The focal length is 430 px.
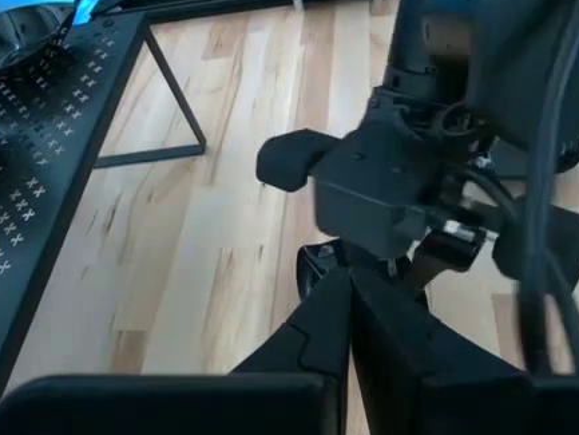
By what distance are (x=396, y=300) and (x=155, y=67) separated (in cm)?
57.9

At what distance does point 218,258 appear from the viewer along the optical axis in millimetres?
383

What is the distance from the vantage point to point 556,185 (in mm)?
347

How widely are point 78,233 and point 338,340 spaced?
427 millimetres

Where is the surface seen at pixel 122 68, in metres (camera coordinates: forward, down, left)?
(0.312, -0.106, 0.118)

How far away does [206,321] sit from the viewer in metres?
0.350

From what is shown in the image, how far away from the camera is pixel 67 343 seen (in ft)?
1.203

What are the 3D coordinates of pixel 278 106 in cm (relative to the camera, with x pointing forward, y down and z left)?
(48.4, -12.4, 1.1)

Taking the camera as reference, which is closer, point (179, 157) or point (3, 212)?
point (3, 212)

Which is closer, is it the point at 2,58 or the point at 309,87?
the point at 2,58

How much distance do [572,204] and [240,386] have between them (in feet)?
1.253

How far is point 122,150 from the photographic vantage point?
1.637 feet

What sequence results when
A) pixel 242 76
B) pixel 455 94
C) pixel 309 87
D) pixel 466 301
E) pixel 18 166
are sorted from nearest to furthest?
pixel 455 94 → pixel 18 166 → pixel 466 301 → pixel 309 87 → pixel 242 76

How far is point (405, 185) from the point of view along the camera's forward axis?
18.1cm

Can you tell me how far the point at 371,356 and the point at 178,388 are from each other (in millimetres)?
55

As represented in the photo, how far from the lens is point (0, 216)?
0.796 feet

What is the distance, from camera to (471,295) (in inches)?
12.37

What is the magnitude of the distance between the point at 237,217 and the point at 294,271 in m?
0.083

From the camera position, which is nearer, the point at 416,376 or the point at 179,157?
the point at 416,376

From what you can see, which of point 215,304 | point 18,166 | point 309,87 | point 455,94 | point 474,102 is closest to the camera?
point 474,102

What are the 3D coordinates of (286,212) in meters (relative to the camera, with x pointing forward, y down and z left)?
(0.396, -0.005, 0.002)

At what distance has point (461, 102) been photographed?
191mm

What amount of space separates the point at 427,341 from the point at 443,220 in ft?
0.445
